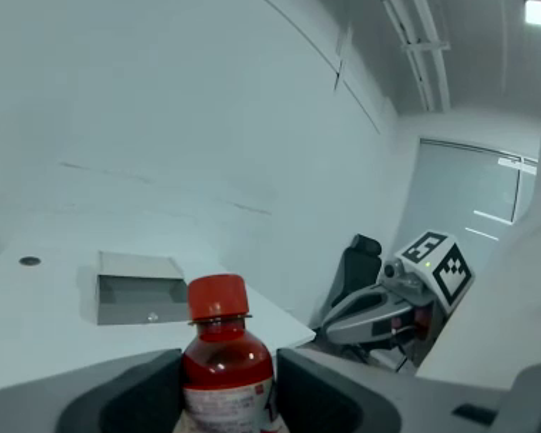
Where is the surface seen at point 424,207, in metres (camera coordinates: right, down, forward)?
(1.624, -0.133, 2.111)

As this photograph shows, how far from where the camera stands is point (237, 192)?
38.14 inches

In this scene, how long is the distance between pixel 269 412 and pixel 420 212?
8.520ft

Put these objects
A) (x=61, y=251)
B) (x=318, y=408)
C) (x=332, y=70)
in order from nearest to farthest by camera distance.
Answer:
(x=318, y=408), (x=61, y=251), (x=332, y=70)

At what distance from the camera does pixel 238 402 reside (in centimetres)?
6.4

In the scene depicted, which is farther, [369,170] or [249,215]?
[369,170]

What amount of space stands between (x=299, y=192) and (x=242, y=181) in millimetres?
430

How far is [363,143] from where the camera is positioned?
175.3 centimetres

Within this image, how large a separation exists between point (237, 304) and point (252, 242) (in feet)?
3.35

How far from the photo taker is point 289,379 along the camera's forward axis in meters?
0.07

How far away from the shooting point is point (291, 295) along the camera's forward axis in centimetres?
148.7

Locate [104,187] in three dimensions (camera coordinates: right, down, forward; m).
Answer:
(-0.525, -0.111, 0.569)

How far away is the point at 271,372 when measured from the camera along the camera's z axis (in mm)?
80

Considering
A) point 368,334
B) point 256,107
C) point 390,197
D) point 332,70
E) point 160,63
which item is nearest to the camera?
point 368,334

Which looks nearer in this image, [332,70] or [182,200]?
[182,200]

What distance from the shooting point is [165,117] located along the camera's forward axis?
68.1 centimetres

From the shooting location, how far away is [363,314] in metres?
0.23

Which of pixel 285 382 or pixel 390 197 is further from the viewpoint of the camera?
pixel 390 197

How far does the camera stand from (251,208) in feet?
3.44

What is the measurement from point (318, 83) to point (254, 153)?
67.9 centimetres

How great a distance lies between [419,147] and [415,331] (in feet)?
8.75

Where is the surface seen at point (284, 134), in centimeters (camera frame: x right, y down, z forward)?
(7.7, -42.5, 111.5)

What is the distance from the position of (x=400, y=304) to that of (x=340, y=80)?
5.294ft
